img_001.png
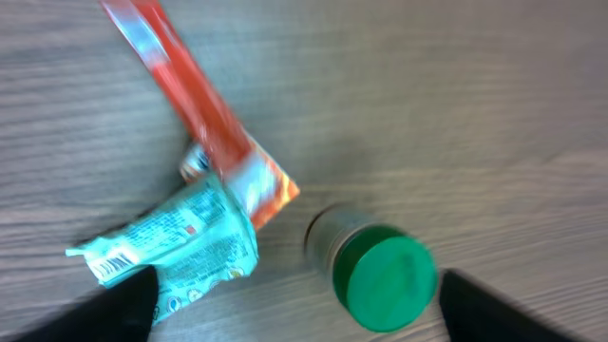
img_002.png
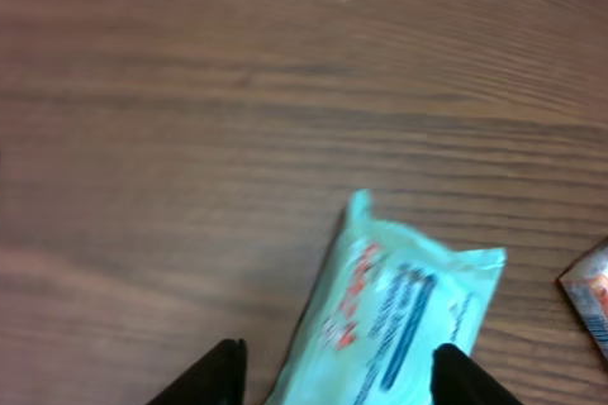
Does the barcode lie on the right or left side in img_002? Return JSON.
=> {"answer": "right"}
